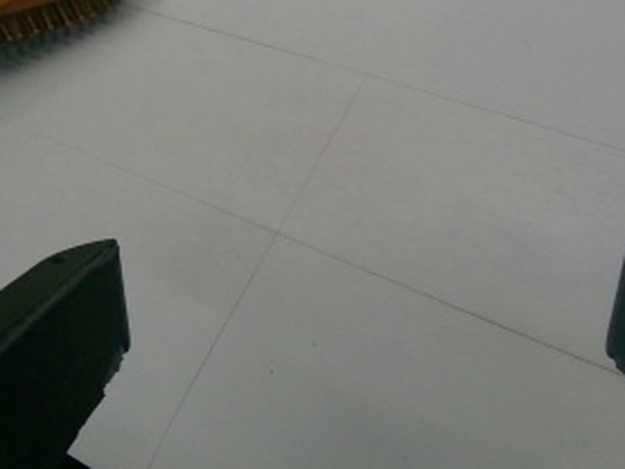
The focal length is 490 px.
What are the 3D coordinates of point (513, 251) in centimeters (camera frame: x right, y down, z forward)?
(8.0, 0.7, 19.3)

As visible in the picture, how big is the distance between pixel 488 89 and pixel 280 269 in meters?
0.128

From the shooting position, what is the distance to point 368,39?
0.809 feet

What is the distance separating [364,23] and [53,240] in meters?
0.183

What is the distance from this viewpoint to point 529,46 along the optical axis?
9.20 inches

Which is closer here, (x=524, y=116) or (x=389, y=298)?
(x=389, y=298)

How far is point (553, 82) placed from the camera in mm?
224

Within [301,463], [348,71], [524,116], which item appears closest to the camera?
[301,463]

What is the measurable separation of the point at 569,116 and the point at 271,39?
0.149 meters

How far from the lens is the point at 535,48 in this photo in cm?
23.3

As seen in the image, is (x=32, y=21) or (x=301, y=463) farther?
(x=32, y=21)

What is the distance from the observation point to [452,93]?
0.227 metres

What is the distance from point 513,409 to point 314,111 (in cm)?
15.1

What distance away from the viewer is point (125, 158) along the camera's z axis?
232 mm

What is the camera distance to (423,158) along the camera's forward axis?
21.4cm

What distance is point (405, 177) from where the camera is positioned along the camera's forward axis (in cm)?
21.2

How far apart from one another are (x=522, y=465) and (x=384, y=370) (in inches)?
2.13

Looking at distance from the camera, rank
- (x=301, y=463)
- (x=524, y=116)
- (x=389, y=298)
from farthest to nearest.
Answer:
(x=524, y=116)
(x=389, y=298)
(x=301, y=463)

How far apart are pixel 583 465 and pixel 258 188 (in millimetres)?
160

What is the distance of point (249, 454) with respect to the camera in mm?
172

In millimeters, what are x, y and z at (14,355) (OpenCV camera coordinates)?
(-38, 16, 63)

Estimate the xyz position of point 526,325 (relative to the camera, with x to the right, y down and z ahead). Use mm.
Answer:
(79, 34, 180)

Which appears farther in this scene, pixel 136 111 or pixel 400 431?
pixel 136 111
